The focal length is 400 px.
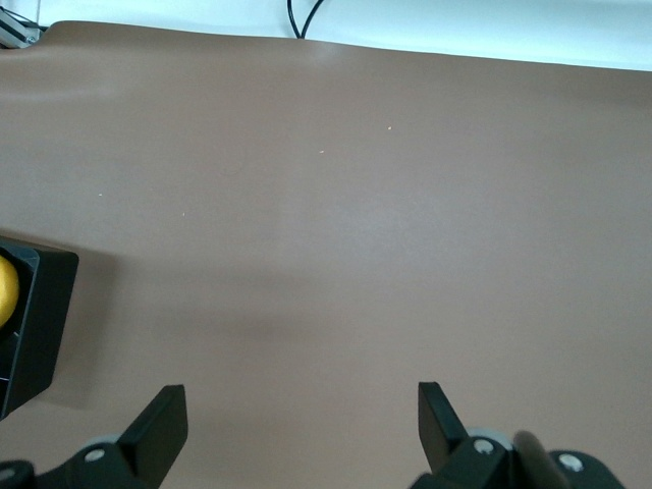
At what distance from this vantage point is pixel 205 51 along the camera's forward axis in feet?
2.04

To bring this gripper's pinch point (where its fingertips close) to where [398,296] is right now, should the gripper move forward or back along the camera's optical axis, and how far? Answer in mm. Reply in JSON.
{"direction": "forward", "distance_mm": 458}

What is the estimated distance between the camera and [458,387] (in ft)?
2.04

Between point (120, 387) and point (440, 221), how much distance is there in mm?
573

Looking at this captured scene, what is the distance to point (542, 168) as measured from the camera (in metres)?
0.62

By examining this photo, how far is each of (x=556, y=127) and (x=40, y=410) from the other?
0.94 metres

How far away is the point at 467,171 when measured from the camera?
621 mm

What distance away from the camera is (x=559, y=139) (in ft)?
2.03

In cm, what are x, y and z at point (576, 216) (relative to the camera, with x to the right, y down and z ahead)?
(39.3, -4.7, 62.0)

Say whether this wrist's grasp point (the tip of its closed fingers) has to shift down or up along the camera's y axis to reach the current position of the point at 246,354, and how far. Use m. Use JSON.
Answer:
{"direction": "down", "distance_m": 0.111}

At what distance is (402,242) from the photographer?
0.62 meters

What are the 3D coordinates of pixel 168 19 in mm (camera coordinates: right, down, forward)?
(-256, -362, 625)

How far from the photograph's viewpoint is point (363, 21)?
622 millimetres

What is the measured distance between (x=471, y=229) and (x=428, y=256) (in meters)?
0.08

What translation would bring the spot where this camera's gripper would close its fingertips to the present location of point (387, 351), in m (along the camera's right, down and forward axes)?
(0.104, 0.107, 0.458)

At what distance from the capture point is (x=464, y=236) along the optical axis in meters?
0.62

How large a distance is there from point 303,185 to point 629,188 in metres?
0.52

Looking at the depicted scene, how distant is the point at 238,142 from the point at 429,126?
0.30m

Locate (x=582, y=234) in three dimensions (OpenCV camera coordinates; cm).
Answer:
(40.2, -1.8, 62.0)

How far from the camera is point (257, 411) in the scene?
62.2cm

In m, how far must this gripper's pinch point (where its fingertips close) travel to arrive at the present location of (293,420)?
0.51

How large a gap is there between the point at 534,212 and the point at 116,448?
0.65 metres
